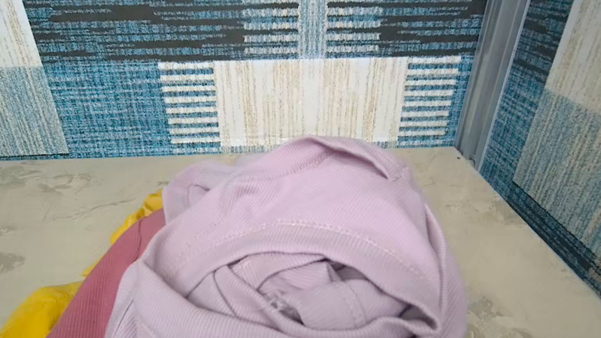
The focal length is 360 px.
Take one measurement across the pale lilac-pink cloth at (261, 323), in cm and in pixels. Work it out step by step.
Actual span: about 18.1 cm
Endpoints: (109, 323), (465, 323)
Span in the image = 465 - 109 = 356 px
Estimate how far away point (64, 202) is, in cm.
38.3
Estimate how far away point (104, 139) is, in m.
0.494
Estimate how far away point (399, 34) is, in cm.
45.3
